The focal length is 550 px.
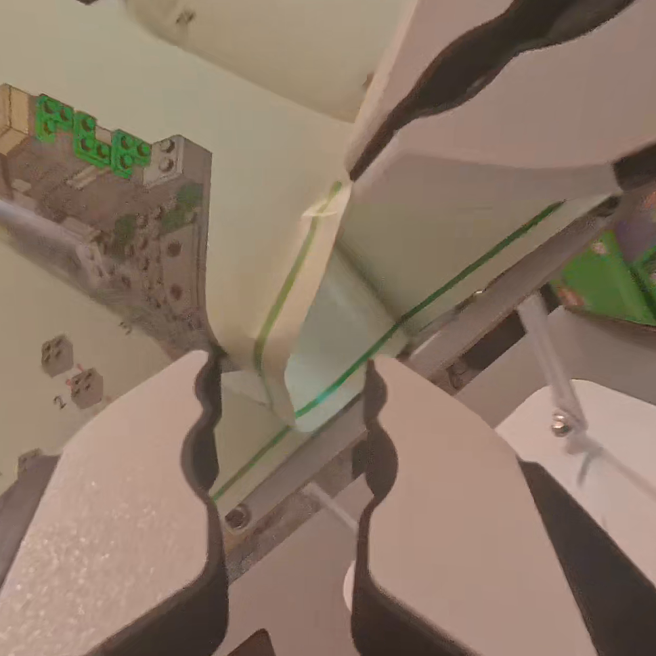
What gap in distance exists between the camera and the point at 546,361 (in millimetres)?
309

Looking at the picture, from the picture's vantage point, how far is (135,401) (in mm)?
102

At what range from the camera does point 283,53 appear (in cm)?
22.3

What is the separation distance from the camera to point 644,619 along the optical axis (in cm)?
6.6

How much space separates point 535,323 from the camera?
0.287 m

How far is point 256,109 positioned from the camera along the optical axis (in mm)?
144

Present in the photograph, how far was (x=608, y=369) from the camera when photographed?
38.8 centimetres

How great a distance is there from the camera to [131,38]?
0.147 metres

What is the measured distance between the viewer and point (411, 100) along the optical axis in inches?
4.55
